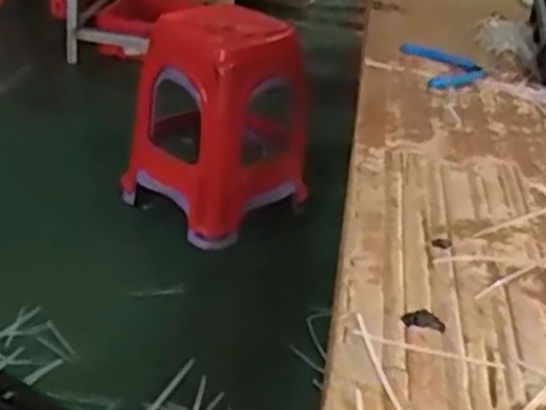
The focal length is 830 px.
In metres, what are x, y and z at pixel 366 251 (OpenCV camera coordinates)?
(0.082, 0.041, 0.727)

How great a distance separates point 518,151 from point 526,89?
22.5 cm

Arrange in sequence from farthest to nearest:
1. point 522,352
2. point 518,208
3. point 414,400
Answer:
point 518,208 > point 522,352 > point 414,400

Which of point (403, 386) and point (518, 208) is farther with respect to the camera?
point (518, 208)

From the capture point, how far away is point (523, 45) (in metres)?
1.312

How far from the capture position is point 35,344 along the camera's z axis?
59.35 inches

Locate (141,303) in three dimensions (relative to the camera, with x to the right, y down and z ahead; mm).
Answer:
(-264, 200, 1678)

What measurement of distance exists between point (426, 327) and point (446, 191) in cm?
23.1

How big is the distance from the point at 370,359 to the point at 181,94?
146.1cm

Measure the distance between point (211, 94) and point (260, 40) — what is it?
17.0 centimetres

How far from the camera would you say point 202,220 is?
1.949 metres

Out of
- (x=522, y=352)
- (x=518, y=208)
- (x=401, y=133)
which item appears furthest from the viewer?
(x=401, y=133)

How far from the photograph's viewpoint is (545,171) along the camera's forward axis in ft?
3.030

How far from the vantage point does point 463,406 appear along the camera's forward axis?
1.856ft

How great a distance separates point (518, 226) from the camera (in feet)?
2.631

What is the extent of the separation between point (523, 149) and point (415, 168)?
16.1 centimetres

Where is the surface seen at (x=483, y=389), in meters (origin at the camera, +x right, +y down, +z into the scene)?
(0.149, 0.131, 0.586)

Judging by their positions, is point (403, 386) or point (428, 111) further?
point (428, 111)

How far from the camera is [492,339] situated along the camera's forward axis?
2.099ft

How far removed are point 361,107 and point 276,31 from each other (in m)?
0.953

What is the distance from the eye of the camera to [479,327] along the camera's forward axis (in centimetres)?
65.0

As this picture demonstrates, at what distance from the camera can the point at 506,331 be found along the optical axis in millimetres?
653
